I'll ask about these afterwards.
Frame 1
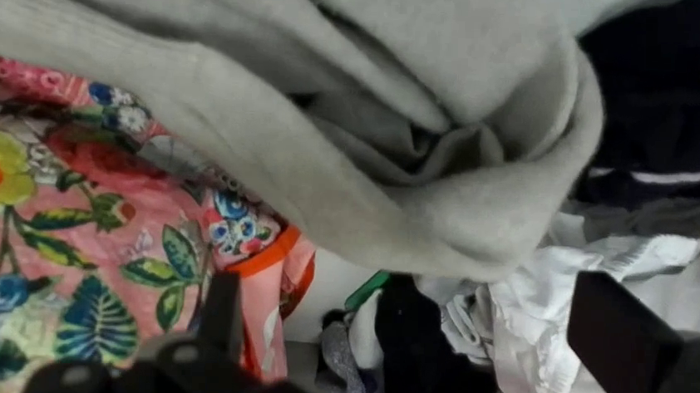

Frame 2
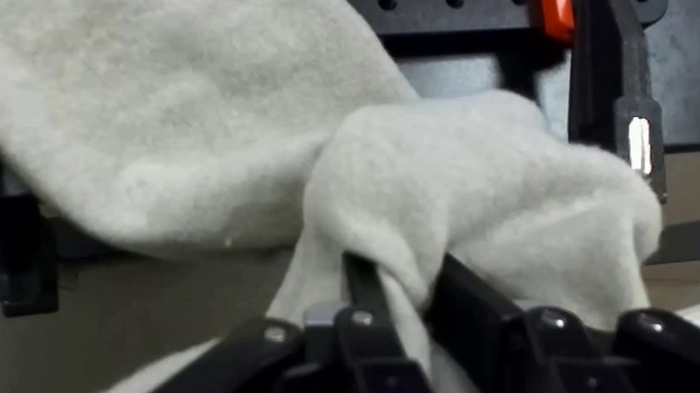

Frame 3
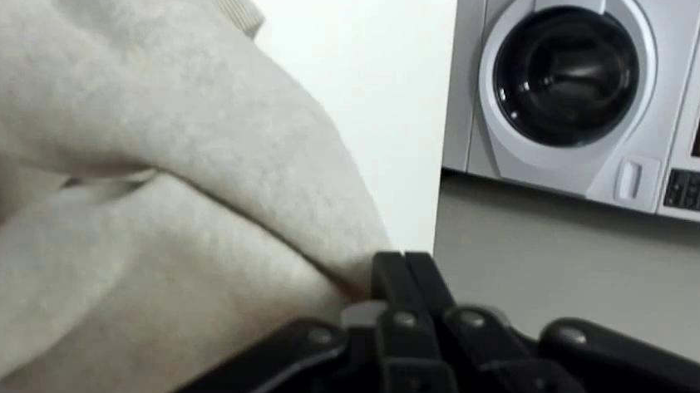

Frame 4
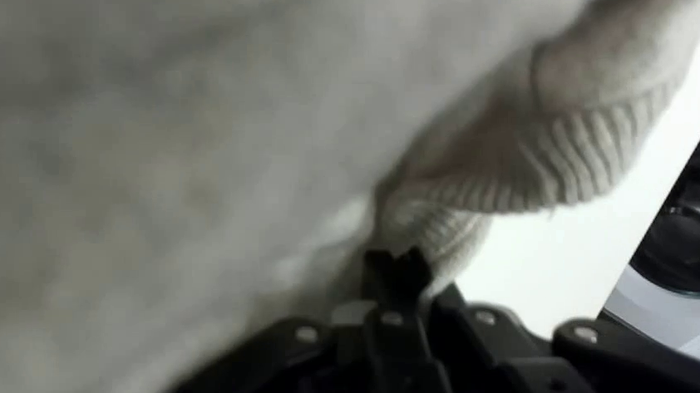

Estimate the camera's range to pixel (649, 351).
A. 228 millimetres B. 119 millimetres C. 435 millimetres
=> B
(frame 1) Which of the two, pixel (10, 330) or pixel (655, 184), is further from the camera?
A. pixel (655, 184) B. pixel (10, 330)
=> A
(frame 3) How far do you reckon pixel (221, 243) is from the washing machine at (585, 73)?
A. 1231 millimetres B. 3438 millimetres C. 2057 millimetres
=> C
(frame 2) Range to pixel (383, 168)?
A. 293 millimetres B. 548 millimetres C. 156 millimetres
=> C
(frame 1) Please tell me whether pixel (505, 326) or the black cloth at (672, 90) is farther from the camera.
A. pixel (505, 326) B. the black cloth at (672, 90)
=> A
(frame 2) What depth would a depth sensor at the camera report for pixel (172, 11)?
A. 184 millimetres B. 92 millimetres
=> A
